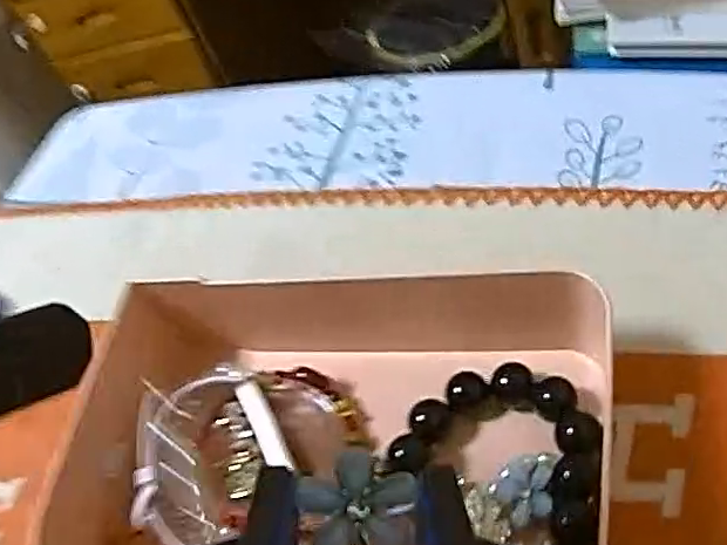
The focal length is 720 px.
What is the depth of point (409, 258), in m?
0.29
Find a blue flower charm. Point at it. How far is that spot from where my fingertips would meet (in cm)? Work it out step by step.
Where the fingertips would meet: pixel (360, 498), depth: about 12.9 cm
Blue flower charm: pixel (523, 479), depth: about 21.0 cm
Forward = object depth - fingertip depth = 21.0 - 12.9 = 8.1 cm
Right of the fingertips: about 5.0 cm
Down from the fingertips: about 1.8 cm
Total distance = sqrt(forward^2 + right^2 + down^2) = sqrt(8.1^2 + 5.0^2 + 1.8^2) = 9.7 cm
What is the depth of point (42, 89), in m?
1.30
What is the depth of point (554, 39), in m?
0.95
